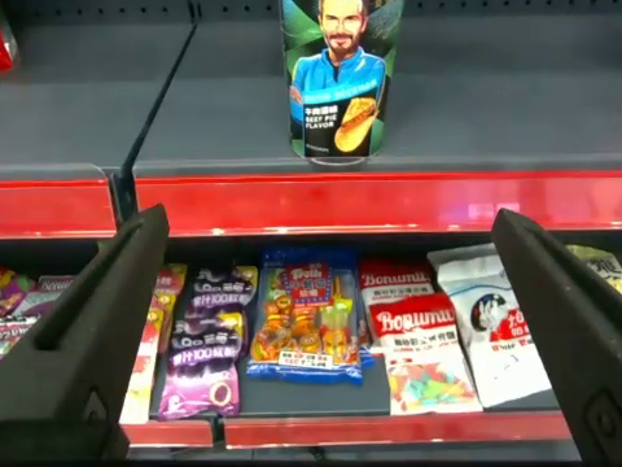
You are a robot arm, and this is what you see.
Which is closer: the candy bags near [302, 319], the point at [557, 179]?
point at [557, 179]
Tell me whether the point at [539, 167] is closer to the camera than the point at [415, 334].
Yes.
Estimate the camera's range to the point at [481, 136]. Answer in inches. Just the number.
11.9
